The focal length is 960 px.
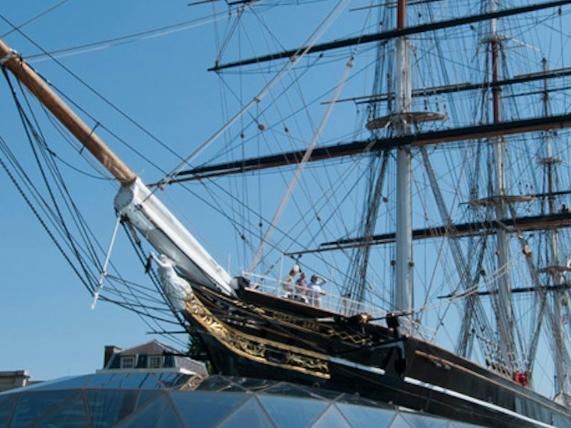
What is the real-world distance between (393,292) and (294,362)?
11.9 metres

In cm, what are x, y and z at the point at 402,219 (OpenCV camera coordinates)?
(421, 16, 3420)

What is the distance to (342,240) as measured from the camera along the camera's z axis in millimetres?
42101

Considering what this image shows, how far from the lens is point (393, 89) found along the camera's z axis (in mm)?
37516

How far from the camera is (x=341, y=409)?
17.5m

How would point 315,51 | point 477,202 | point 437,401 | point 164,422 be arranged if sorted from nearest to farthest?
point 164,422 < point 437,401 < point 315,51 < point 477,202

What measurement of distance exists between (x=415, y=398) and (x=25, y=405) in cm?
1142

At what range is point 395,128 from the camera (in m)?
35.9

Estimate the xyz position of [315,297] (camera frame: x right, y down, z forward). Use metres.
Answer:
(0.80, 2.17, 25.18)

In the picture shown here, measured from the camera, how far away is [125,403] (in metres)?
16.4

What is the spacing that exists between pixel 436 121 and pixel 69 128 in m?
18.1

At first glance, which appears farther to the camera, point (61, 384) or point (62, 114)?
point (62, 114)

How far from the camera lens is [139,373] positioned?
61.0 ft

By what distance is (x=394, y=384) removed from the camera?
24608 mm

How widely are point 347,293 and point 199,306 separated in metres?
15.5

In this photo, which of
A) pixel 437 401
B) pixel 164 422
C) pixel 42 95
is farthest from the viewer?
pixel 437 401

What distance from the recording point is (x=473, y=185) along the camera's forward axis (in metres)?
52.7

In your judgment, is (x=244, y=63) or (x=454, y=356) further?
(x=244, y=63)

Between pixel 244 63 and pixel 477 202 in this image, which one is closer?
pixel 244 63

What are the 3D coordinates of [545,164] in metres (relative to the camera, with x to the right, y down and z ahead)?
(16.93, -3.23, 61.55)

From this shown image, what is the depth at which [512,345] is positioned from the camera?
156 ft

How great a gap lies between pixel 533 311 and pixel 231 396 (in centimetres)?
4148

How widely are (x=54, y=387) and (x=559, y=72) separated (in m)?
34.4
